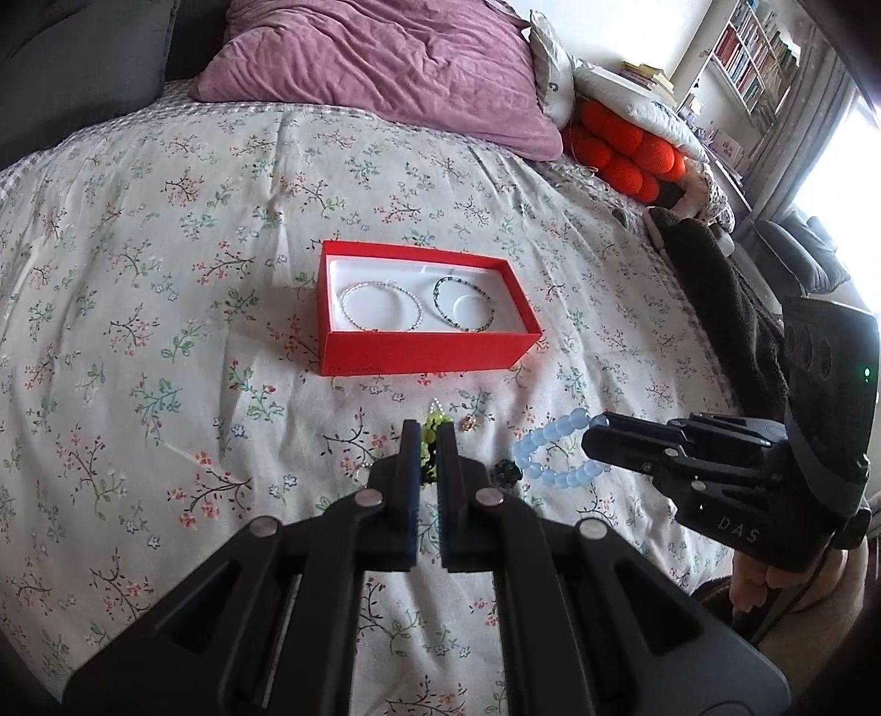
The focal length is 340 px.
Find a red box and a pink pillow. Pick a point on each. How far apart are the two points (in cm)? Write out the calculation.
Red box: pixel (347, 351), depth ≈ 23.0 cm
Pink pillow: pixel (451, 65), depth ≈ 52.7 cm
Difference in the image plane ≈ 59.9 cm
Depth difference = 52.7 − 23.0 = 29.7 cm
Distance = √(difference in the image plane² + depth difference²) = √(59.9² + 29.7²) = 66.9 cm
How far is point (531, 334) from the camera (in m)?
0.273
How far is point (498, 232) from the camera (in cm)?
44.4
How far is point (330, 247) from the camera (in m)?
0.259
